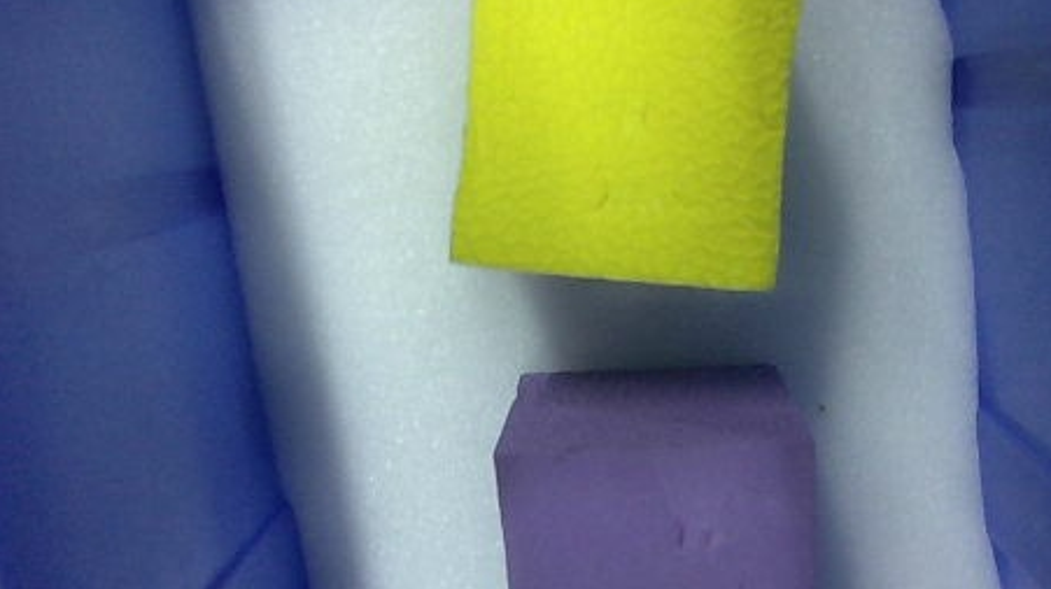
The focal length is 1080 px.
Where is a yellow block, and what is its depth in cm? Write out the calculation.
Pixel: (632, 103)
Edge pixels: (467, 92), (787, 120)
Span in pixels = sqrt((787 - 467)^2 + (120 - 92)^2) = 321 px
Real span: about 5.7 cm
Depth = focal length * real span / span in pixels = 1080 * 5.7 / 321 = 19.2 cm
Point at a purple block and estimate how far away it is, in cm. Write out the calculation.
Pixel: (662, 566)
Edge pixels: (506, 559), (815, 554)
Span in pixels = sqrt((815 - 506)^2 + (559 - 554)^2) = 309 px
Real span: about 5.9 cm
Depth = focal length * real span / span in pixels = 1080 * 5.9 / 309 = 20.6 cm
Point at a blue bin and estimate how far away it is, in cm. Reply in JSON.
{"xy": [5, 410], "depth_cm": 16.4}
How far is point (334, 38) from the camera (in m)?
0.250
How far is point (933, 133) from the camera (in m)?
0.250
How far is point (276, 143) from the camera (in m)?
0.253
